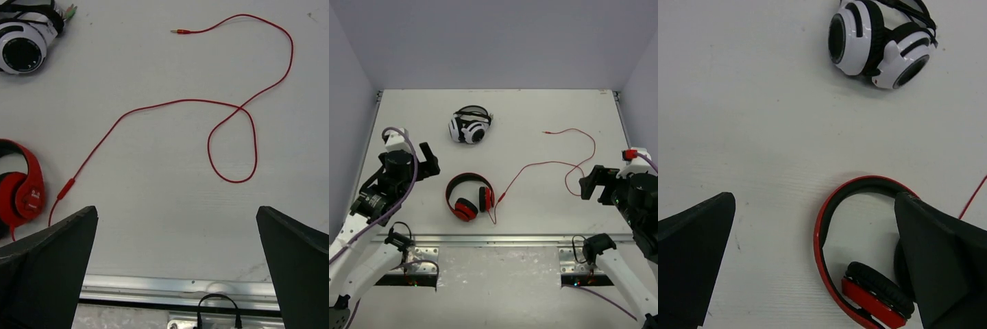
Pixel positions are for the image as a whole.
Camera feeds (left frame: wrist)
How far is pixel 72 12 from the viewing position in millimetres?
579

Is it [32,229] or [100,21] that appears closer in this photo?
[32,229]

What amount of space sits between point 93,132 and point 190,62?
21.8 centimetres

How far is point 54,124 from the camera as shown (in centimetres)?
52.2

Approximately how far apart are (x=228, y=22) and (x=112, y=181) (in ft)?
1.17

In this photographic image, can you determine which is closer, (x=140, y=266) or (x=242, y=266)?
(x=242, y=266)

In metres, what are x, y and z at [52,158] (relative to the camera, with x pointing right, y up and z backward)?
(-0.203, 0.010, -0.502)

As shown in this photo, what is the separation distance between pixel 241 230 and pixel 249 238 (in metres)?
0.02

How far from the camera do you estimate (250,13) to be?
0.48 meters

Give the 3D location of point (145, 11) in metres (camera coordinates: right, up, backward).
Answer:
(-0.039, 0.307, -0.542)

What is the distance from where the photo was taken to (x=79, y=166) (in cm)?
48.4

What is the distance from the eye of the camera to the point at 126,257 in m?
0.42

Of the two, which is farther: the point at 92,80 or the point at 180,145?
the point at 92,80

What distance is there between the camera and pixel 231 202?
1.334ft

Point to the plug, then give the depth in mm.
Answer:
[178, 31], 508 mm

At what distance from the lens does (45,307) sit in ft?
0.30

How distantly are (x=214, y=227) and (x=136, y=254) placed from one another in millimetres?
130

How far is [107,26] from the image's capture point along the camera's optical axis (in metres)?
0.55
